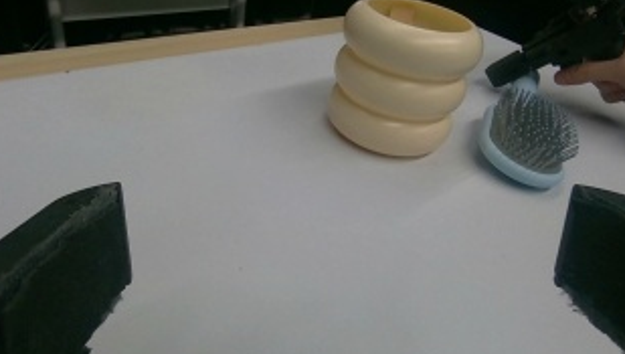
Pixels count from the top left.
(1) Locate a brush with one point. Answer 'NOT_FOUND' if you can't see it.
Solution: [528, 134]
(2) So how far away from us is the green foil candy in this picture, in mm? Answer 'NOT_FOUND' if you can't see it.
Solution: NOT_FOUND
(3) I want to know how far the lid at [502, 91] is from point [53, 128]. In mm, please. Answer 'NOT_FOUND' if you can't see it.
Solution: NOT_FOUND
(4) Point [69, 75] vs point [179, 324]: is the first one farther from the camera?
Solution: Yes
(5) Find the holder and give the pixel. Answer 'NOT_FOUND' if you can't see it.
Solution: [403, 73]
